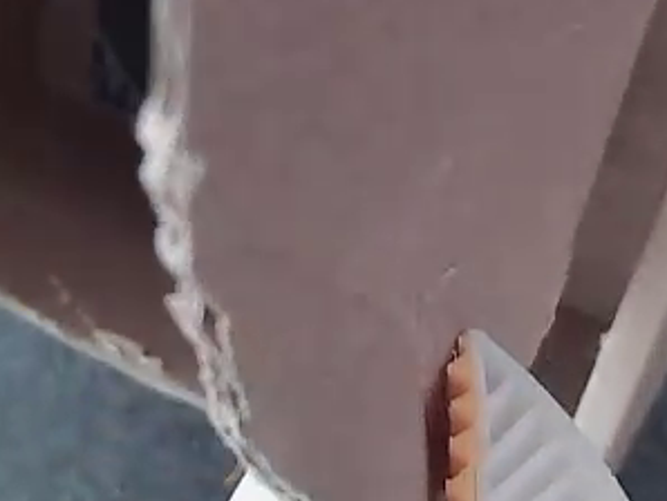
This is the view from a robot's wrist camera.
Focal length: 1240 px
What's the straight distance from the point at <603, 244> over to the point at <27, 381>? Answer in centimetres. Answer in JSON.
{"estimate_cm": 16.3}

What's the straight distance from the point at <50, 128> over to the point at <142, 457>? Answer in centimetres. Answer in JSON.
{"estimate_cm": 9.4}

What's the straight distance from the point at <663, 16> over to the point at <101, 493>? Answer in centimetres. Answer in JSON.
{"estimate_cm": 19.3}

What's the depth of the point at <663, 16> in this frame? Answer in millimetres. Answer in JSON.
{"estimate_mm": 226}

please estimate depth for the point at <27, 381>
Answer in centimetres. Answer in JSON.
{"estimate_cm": 32.3}

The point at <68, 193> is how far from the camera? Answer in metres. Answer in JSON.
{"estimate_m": 0.238}

